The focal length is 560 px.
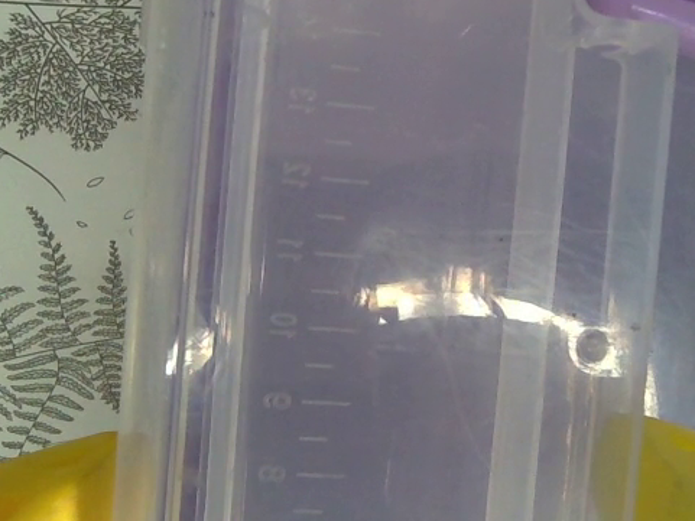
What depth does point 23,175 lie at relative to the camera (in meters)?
0.18

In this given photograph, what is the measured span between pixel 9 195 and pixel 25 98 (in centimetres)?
3.2

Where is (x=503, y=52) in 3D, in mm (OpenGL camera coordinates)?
(50, 66, -176)

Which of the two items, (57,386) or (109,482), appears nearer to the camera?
(109,482)

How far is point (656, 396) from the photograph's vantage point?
0.652 ft

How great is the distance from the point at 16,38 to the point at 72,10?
0.02 metres

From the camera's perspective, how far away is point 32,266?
0.19 meters

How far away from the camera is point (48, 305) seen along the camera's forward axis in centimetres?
18.9

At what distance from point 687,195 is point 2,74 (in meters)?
0.24

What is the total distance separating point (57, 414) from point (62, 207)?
0.07 metres

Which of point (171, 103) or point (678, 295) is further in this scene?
point (678, 295)

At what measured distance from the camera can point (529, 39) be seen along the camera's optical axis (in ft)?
0.58

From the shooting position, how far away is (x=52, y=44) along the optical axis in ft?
0.60

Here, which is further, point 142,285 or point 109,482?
point 142,285

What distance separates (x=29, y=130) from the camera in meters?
0.18

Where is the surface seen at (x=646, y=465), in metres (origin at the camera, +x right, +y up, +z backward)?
(0.042, -0.029, -0.078)

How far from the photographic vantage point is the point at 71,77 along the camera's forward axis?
0.19m

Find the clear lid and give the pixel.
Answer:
(367, 189)
